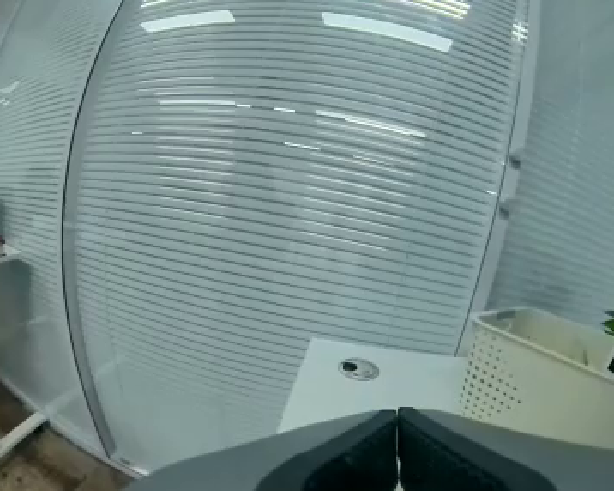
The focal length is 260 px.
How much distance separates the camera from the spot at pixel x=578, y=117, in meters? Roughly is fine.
0.36 meters
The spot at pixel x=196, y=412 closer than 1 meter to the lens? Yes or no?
yes
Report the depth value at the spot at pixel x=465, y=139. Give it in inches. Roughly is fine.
17 inches
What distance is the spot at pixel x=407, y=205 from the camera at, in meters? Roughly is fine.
0.47 meters
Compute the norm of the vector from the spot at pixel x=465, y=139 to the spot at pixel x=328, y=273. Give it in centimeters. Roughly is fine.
38 centimeters
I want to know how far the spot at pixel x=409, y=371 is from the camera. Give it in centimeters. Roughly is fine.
37 centimeters
